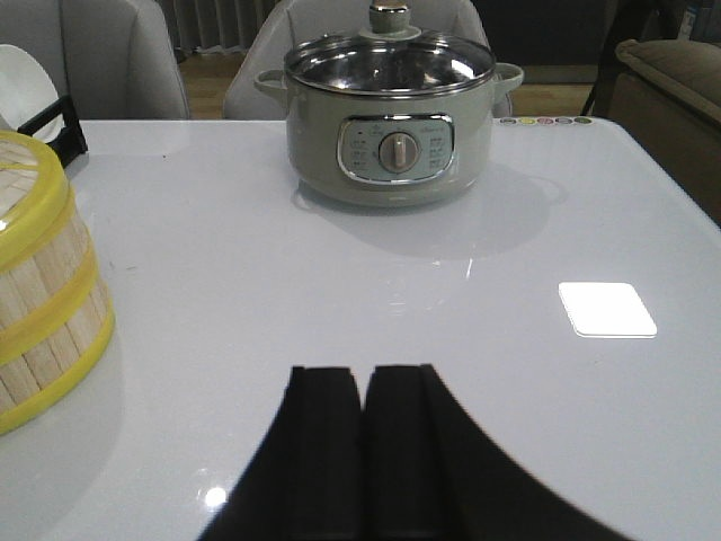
depth at the point at x=309, y=215: 25 inches
distance from camera to the point at x=466, y=171: 24 inches
depth at the point at x=350, y=267: 21 inches
the point at x=85, y=460 z-depth: 15 inches
the point at x=85, y=460 → the point at x=466, y=171 length: 18 inches
the point at x=500, y=281 camera depth: 21 inches
the point at x=696, y=76 depth (from camera): 51 inches
the point at x=503, y=498 depth: 3 inches
